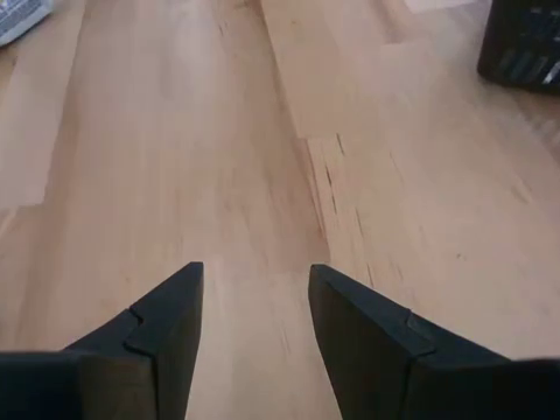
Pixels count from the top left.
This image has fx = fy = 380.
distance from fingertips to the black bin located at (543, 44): 173 mm
